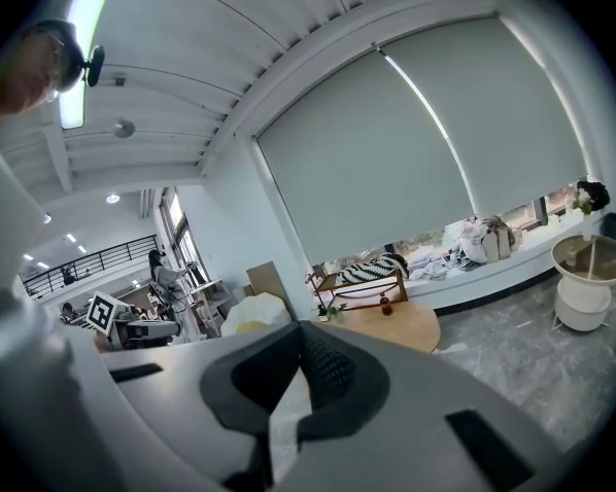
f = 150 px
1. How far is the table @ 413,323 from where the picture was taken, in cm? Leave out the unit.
73.3
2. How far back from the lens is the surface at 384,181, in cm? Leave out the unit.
123.0
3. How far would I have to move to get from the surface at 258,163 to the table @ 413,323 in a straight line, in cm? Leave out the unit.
210.3
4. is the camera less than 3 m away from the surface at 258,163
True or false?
true
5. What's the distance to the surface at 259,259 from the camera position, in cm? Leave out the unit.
200.1
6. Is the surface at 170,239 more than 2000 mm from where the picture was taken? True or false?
true
